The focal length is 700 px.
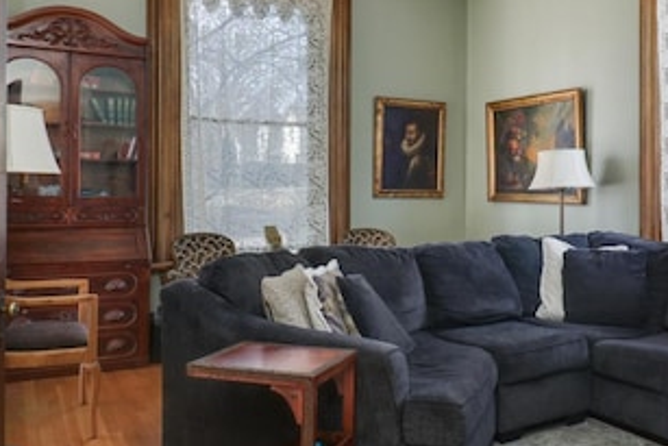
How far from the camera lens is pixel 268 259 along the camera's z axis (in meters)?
3.16

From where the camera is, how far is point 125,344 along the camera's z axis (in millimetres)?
4785

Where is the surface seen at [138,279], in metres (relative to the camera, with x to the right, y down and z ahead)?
(-1.23, 0.37, 4.77)

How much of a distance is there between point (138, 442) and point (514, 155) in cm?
353

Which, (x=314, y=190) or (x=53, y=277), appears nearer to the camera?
(x=53, y=277)

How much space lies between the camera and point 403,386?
2.52 m

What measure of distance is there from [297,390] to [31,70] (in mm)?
3405

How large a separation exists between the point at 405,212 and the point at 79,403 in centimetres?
301

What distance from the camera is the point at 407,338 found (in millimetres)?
3192

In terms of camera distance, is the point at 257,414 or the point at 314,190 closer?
the point at 257,414

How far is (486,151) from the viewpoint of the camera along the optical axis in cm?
588

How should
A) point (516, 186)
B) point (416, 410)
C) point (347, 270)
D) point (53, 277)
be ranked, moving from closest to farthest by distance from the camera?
point (416, 410)
point (347, 270)
point (53, 277)
point (516, 186)

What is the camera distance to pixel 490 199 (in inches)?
230

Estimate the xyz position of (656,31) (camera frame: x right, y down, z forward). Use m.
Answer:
(2.05, -1.22, 4.16)

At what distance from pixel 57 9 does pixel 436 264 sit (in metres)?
2.89

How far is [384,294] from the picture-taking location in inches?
136

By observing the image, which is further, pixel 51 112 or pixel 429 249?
pixel 51 112

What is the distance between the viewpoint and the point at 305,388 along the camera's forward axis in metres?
2.13

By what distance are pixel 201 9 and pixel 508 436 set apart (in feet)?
12.4

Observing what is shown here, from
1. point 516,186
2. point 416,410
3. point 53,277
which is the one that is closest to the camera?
point 416,410

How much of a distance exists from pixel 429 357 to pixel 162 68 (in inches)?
125

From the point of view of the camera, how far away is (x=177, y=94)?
17.2ft

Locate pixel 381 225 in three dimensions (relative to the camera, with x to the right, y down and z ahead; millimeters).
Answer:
(433, 20, 5984)
